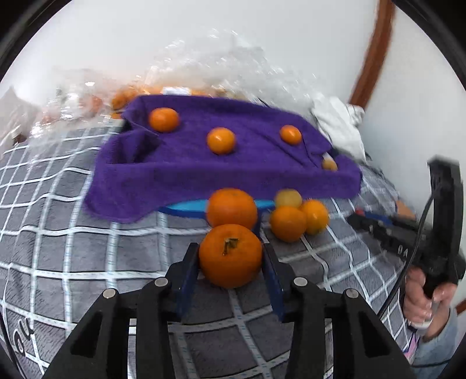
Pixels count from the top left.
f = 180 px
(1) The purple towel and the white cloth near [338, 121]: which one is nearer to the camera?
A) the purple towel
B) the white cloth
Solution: A
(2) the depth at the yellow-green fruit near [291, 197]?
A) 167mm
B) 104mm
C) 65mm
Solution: A
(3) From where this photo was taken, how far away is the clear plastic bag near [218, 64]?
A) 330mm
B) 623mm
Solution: A
